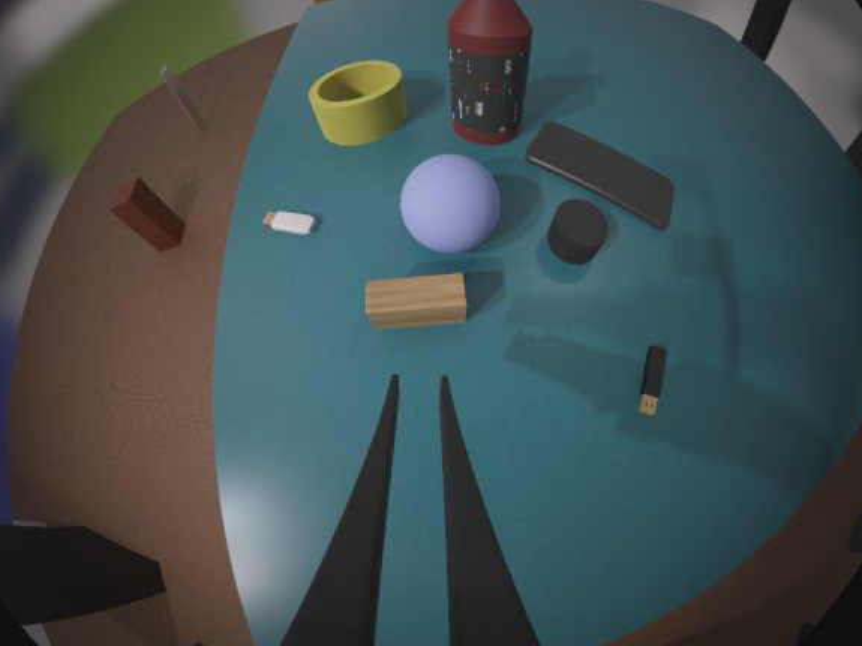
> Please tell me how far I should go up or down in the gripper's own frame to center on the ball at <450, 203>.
up 69 mm
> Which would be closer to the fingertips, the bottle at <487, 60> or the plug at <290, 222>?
the plug
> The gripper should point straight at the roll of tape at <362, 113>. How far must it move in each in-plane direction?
left 55 mm; up 145 mm
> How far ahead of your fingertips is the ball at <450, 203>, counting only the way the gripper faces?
74 mm
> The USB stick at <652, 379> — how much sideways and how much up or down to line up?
right 155 mm; down 31 mm
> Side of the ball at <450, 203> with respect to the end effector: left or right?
right
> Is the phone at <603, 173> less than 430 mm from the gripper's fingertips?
yes
